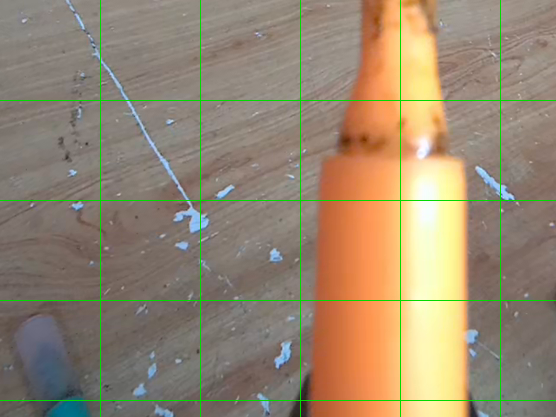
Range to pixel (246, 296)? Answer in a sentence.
Pixel (246, 296) lies at roughly 30.3cm from the camera.
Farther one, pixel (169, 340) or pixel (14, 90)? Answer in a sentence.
Seen from the camera, of pixel (169, 340) and pixel (14, 90) the further one is pixel (14, 90).
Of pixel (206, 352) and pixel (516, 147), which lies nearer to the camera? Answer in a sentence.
Of pixel (516, 147) and pixel (206, 352), the one nearer the lens is pixel (206, 352).
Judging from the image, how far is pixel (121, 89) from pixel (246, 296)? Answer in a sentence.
Pixel (246, 296) lies at a distance from pixel (121, 89) of about 13.7cm.
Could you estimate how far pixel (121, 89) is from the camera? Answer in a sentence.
The camera sees pixel (121, 89) at a depth of 35.0cm.
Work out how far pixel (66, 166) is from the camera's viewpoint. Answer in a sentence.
The distance between the lens and pixel (66, 166) is 32.6cm.
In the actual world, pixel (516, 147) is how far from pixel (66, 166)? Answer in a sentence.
Pixel (516, 147) and pixel (66, 166) are 26.4cm apart.
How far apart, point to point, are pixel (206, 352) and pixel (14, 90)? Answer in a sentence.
Pixel (206, 352) and pixel (14, 90) are 17.5cm apart.
